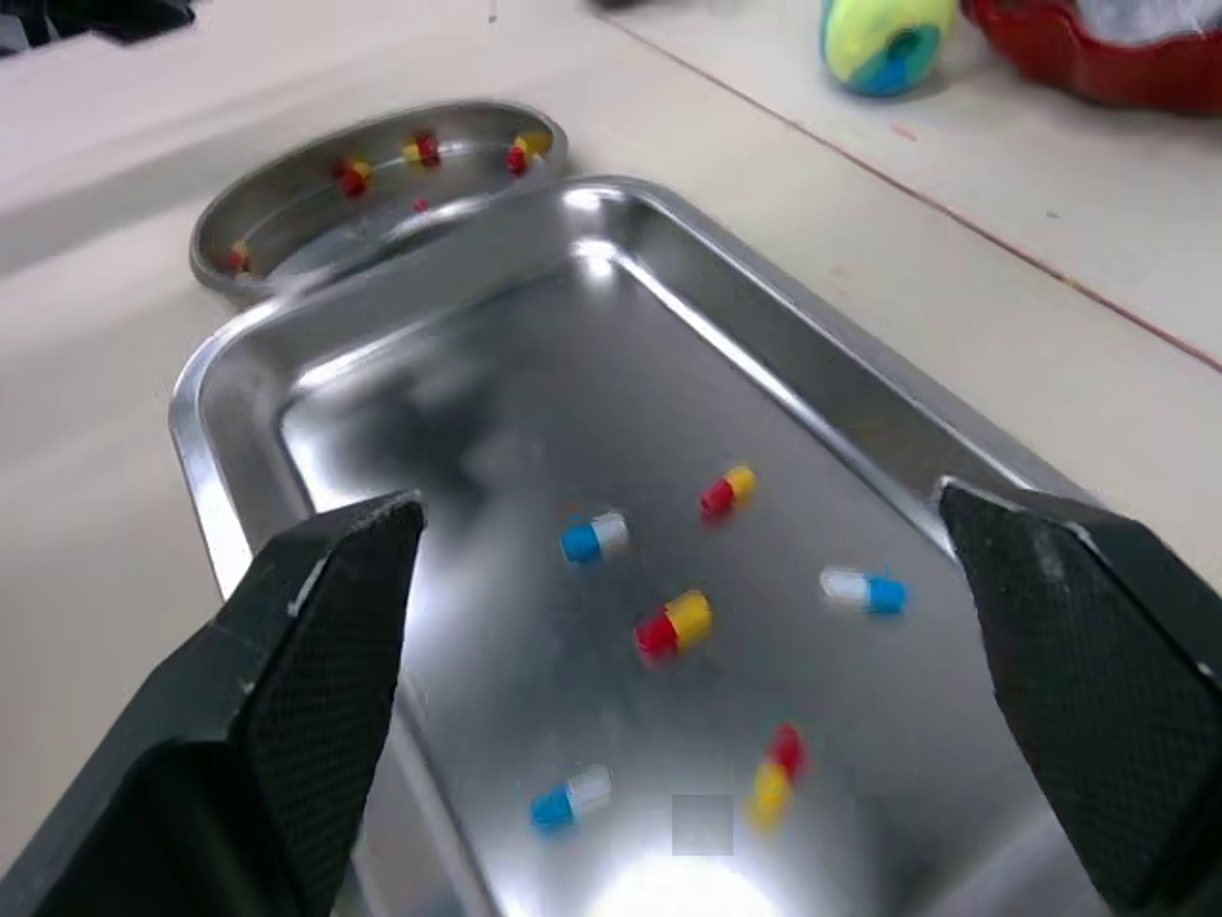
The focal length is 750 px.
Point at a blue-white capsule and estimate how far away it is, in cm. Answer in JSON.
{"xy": [875, 593], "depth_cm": 20.4}
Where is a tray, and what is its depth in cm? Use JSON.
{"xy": [363, 191], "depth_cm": 37.6}
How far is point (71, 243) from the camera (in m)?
0.369
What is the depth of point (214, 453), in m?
0.239
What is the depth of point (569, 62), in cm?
44.2
